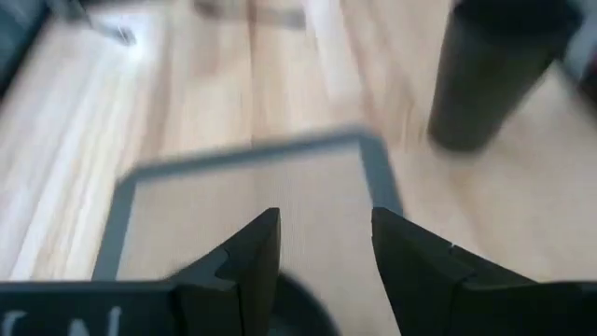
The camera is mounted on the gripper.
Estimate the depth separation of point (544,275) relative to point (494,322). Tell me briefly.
Point (544,275) sits 18.1cm further back.

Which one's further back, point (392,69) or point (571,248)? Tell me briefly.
Point (392,69) sits farther back.

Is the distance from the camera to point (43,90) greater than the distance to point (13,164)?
yep

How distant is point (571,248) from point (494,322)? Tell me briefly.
Looks like 26.4cm.

